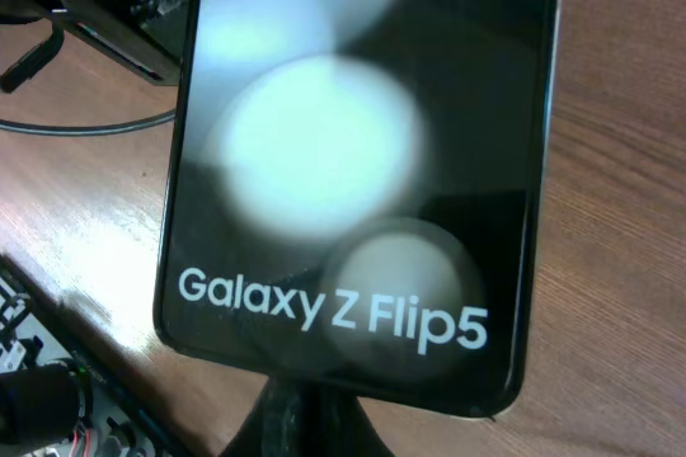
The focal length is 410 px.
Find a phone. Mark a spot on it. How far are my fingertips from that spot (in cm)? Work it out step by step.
Where the fingertips would meet: at (313, 379), depth ≈ 9.5 cm
Phone: at (347, 268), depth ≈ 7.5 cm
Ahead = object depth - fingertip depth = 7.5 - 9.5 = -2.0 cm
Right of the fingertips ≈ 0.6 cm
Down from the fingertips ≈ -2.7 cm
Straight-line distance = √(ahead² + right² + down²) = √((-2.0)² + 0.6² + (-2.7)²) = 3.4 cm
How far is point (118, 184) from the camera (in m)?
0.398
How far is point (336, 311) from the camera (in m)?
0.075
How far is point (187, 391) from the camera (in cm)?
34.1
